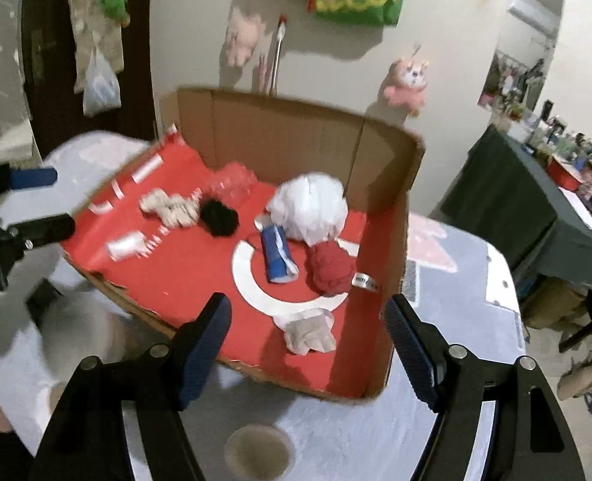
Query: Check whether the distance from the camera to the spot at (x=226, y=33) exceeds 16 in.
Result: yes
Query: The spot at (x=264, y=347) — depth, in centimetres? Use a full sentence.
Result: The camera sees the spot at (x=264, y=347) at a depth of 22.7 cm.
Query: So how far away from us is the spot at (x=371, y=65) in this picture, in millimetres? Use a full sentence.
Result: The spot at (x=371, y=65) lies at roughly 891 mm from the camera.
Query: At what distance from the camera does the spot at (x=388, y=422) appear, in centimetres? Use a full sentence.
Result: The spot at (x=388, y=422) has a depth from the camera of 18.5 cm.
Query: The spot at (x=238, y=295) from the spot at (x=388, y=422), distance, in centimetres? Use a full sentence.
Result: The spot at (x=238, y=295) and the spot at (x=388, y=422) sit about 19.2 cm from each other.
